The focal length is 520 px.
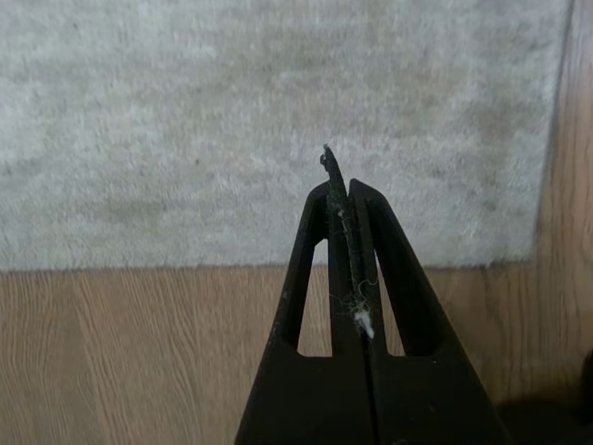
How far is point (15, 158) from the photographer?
0.513 metres

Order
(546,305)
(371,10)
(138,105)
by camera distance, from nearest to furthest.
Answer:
(371,10)
(138,105)
(546,305)

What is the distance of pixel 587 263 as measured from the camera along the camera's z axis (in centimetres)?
54.0

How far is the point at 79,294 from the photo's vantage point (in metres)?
0.565

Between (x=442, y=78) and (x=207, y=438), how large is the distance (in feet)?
1.572

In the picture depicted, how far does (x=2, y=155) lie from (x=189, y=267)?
0.215m

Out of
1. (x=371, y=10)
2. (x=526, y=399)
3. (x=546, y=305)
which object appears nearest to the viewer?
(x=371, y=10)

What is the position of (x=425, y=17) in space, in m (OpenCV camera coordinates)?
(0.114, -0.182, 0.460)

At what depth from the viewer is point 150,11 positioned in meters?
0.465

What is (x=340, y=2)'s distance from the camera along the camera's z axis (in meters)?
0.459

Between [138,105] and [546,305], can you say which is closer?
[138,105]

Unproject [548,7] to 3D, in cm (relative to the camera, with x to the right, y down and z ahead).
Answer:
(22.0, -18.8, 45.1)

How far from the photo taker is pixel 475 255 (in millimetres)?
518

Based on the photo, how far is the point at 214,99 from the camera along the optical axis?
0.488 m

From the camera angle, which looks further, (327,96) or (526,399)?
(526,399)

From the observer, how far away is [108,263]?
21.47 inches

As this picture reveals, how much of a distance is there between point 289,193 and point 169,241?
13.3cm

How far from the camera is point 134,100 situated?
1.610 ft

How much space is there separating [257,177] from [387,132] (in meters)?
0.132

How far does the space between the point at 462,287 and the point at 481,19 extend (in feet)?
0.877

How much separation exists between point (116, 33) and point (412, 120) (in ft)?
0.927

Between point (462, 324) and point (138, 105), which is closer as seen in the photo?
point (138, 105)

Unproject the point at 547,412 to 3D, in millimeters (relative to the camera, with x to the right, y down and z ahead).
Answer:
(273, 207, 560)
